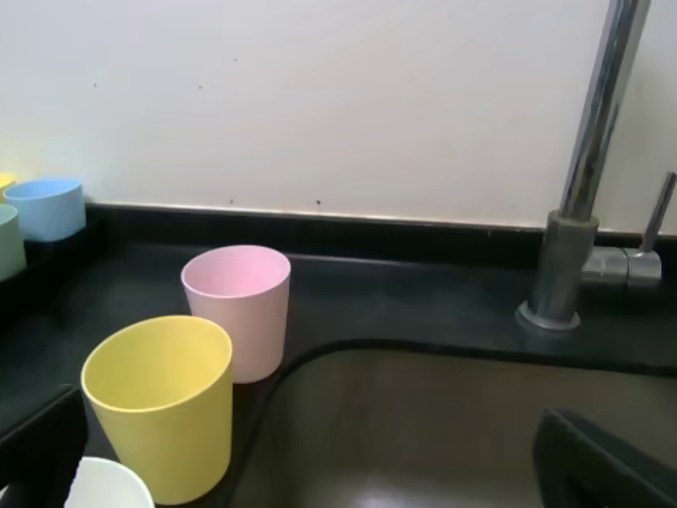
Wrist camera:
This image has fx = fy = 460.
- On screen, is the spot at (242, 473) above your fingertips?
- No
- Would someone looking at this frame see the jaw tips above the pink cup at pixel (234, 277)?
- No
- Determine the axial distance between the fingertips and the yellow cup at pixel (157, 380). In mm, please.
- 133 millimeters
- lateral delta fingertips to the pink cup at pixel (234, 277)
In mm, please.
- Left 60 millimeters
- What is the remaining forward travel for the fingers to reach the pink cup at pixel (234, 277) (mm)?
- 225 millimeters
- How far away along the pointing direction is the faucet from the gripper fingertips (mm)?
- 240 millimeters
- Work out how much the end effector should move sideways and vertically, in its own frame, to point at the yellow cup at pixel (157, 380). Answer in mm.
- Left 93 millimeters and down 120 millimeters
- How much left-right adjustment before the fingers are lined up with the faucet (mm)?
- Right 193 millimeters
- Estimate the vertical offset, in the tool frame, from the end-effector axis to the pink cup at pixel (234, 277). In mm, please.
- Down 103 millimeters
